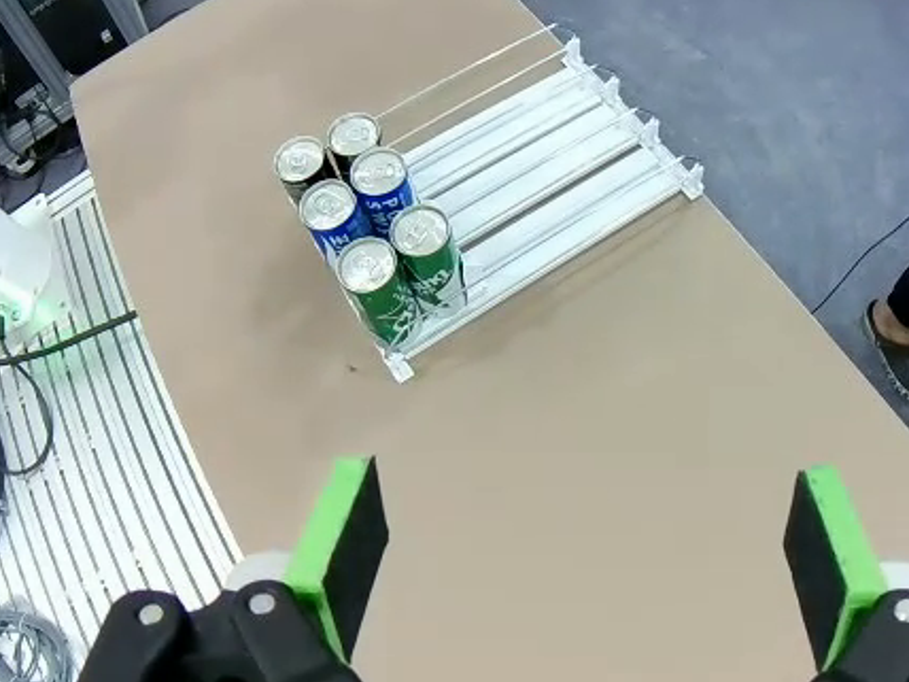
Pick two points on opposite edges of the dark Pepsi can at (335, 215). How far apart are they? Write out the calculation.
Real size ≈ 4.7 cm
Endpoints: (311, 231), (356, 202)
Apparent size = √((356 − 311)² + (231 − 202)²) = 54 px
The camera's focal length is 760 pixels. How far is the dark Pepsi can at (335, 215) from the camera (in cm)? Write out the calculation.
Depth = focal length × real size / apparent size = 760 × 4.7 / 54 = 66.1 cm
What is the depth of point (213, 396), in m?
0.72
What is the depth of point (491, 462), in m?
0.69
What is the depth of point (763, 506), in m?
0.67
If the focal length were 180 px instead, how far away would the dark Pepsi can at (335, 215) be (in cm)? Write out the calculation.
Depth = focal length × real size / apparent size = 180 × 4.7 / 54 = 15.7 cm
